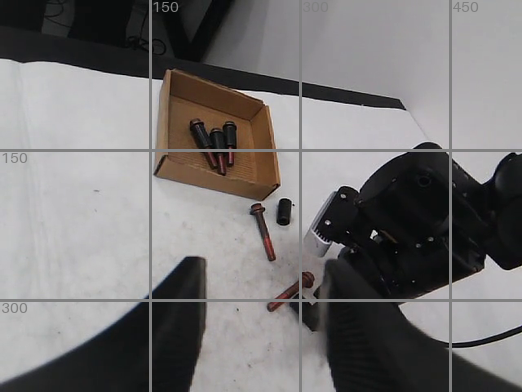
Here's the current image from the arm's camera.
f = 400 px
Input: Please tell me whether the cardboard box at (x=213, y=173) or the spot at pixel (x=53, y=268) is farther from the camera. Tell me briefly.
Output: It's the cardboard box at (x=213, y=173).
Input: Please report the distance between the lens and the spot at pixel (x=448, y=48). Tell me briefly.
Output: Somewhere near 846 millimetres.
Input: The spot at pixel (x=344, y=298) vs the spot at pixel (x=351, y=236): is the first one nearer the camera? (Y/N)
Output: Y
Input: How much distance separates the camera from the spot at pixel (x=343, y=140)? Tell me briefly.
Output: Close to 725 millimetres.
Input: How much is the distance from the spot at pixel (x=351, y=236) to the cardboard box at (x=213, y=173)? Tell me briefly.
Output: Just about 191 millimetres.
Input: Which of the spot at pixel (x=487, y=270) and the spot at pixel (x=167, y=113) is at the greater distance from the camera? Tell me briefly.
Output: The spot at pixel (x=487, y=270) lies farther out.
